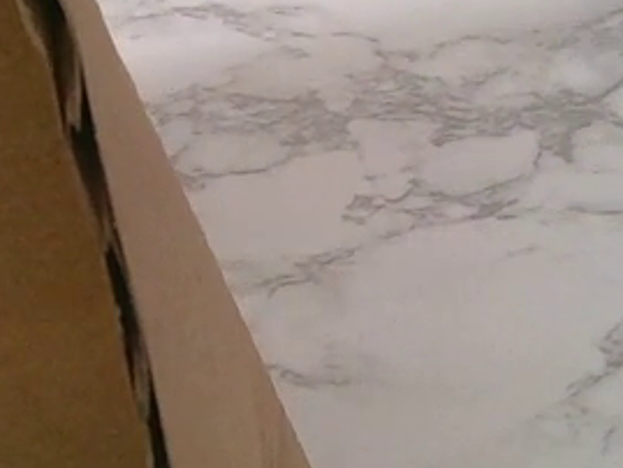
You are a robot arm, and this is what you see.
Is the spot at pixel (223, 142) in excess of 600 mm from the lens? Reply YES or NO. NO
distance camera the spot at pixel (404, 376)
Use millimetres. Approximately 257 mm
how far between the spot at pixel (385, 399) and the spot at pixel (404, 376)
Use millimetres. Approximately 9 mm
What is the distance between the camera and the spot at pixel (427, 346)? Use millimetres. Approximately 261 mm
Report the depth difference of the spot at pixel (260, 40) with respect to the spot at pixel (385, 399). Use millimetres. Approximately 105 mm
